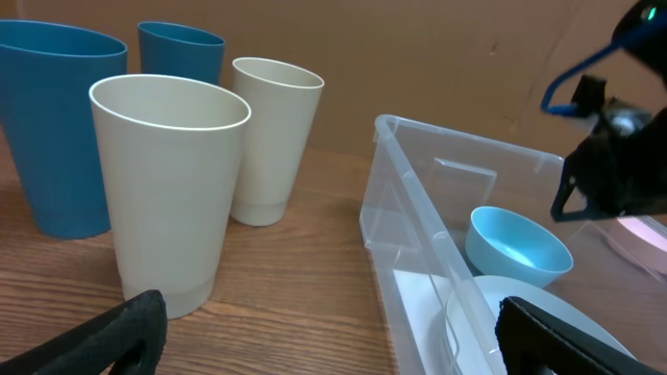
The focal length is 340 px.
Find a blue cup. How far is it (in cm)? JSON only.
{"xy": [58, 57], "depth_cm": 22.1}
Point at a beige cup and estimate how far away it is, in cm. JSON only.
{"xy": [278, 88], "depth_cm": 29.3}
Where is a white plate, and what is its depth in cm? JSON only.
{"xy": [498, 286], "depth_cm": 33.3}
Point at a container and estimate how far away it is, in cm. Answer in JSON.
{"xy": [445, 171], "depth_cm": 43.8}
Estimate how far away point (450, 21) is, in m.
0.527
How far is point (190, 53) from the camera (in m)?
0.344
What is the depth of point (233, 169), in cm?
22.4
